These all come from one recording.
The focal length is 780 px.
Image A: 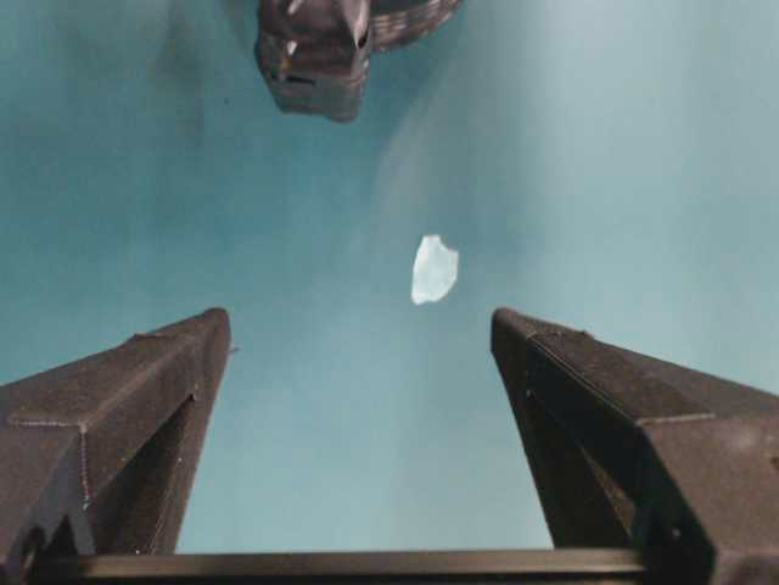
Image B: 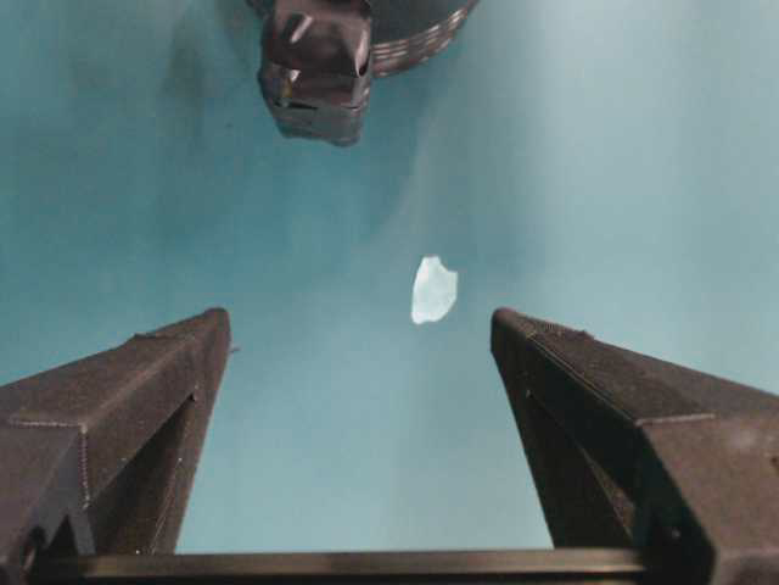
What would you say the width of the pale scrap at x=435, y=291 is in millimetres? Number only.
12

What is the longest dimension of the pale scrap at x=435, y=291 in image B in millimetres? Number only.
18

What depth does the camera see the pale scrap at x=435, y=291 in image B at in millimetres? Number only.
212

